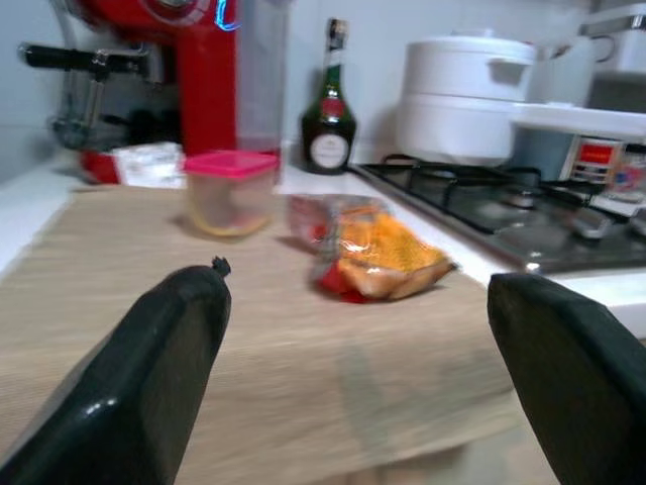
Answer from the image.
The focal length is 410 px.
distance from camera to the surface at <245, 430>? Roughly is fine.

Around 22 cm

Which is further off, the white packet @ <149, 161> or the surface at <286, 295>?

The white packet @ <149, 161>

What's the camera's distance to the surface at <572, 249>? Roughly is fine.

Around 37 cm

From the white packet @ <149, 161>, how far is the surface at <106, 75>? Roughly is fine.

Around 10 cm

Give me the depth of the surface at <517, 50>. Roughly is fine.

Around 55 cm

